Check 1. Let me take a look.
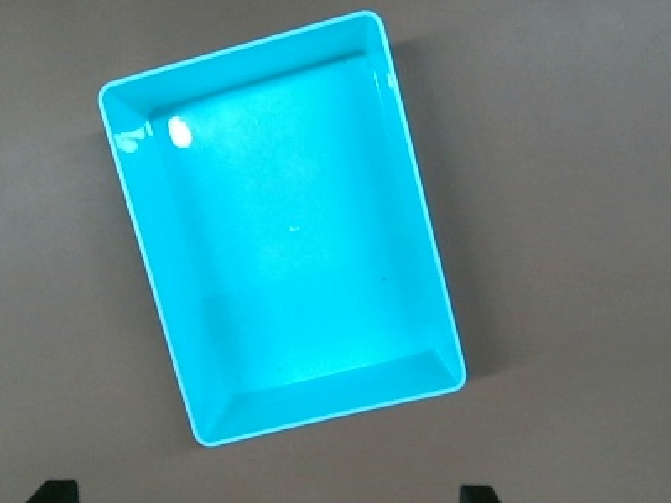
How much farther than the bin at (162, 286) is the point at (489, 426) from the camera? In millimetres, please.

About 86 mm

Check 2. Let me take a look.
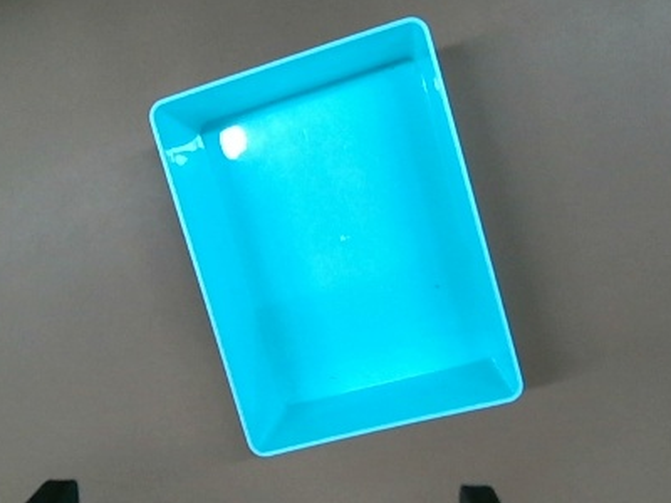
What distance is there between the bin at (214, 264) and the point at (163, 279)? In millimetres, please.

About 100 mm

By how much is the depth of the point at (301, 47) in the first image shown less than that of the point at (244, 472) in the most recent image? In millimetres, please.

115 mm

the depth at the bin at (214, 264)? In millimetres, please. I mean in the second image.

About 582 mm

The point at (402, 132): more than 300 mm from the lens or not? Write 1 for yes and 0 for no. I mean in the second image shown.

1

